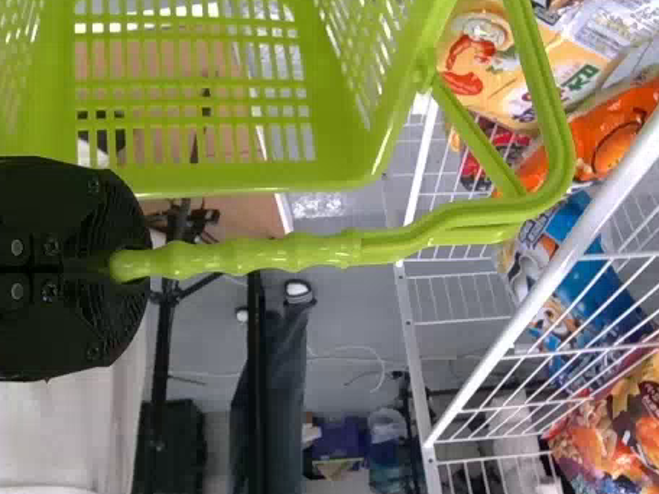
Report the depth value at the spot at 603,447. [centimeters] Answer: approximately 58.0 cm
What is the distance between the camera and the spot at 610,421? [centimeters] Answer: approximately 55.6 cm
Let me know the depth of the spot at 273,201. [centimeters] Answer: approximately 156.4 cm
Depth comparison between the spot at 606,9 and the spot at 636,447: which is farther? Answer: the spot at 636,447
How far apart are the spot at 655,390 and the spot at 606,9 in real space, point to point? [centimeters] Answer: approximately 31.2 cm
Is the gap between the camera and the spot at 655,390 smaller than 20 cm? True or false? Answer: false
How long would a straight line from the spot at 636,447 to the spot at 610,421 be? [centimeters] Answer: approximately 4.7 cm
